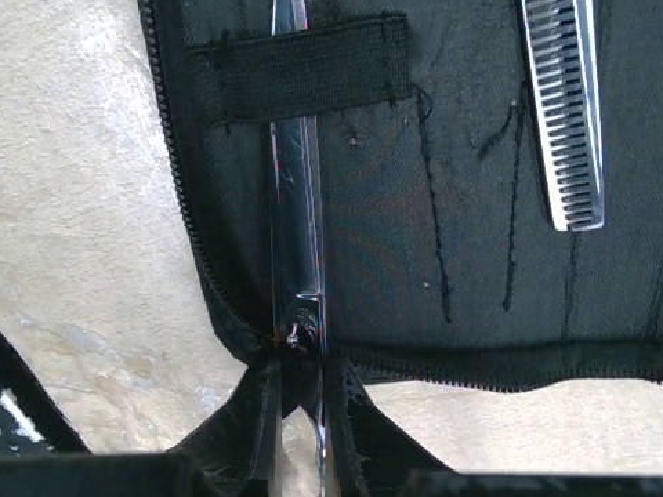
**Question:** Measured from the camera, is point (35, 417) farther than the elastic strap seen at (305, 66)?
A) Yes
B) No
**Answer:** A

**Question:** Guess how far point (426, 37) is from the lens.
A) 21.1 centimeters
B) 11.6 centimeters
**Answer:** B

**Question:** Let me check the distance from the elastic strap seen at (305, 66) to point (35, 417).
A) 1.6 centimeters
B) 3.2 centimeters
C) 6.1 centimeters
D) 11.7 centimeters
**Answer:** D

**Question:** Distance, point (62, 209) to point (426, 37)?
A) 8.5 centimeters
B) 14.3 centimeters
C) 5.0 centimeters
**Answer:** A

